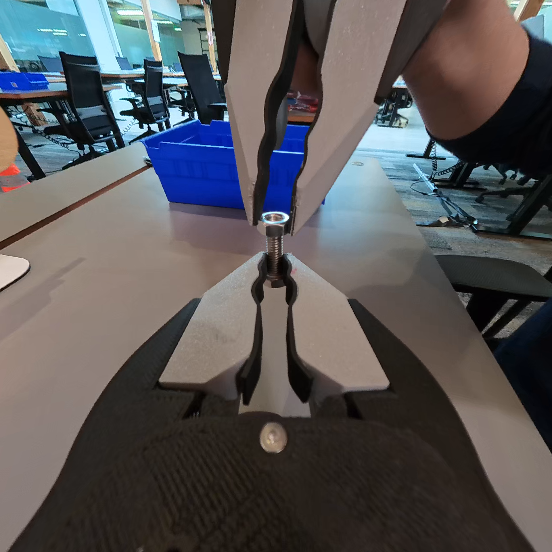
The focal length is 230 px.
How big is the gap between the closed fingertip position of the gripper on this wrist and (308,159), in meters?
0.064

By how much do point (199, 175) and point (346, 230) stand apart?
25.3 cm

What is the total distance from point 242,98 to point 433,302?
269 mm

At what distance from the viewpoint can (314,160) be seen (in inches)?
4.03

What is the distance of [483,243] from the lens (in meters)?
1.760

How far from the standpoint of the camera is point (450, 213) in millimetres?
2100

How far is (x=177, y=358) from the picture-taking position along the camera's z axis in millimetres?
71

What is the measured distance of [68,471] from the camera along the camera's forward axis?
48 mm

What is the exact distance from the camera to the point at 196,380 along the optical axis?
6.5 centimetres

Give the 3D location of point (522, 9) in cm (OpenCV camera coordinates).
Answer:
(275.3, -297.5, 258.9)

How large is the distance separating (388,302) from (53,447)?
30.3 cm

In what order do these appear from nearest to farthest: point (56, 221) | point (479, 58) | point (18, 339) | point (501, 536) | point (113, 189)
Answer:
point (501, 536) < point (479, 58) < point (18, 339) < point (56, 221) < point (113, 189)

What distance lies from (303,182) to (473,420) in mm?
211

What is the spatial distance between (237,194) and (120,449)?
386 millimetres

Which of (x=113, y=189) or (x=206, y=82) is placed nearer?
(x=113, y=189)

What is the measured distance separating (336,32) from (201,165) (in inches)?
12.54

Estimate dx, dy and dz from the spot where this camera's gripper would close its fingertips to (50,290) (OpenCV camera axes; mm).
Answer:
(-248, 31, 103)

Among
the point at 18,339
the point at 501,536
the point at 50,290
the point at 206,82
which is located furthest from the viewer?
the point at 206,82

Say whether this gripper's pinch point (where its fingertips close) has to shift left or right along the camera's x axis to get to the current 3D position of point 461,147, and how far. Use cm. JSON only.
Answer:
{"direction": "right", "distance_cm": 17.7}

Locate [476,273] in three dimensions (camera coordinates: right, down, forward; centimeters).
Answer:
(34.8, -0.4, 40.1)

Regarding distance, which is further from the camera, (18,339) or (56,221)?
(56,221)

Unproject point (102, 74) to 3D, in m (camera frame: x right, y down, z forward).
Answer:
(-1.951, -2.272, 2.609)

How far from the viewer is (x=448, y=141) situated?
222mm

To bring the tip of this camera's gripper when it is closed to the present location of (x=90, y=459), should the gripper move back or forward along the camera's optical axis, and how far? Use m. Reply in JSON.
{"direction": "back", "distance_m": 0.103}

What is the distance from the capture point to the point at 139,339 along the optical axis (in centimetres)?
21.4

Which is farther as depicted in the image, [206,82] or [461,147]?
[206,82]

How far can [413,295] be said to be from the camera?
0.267 meters
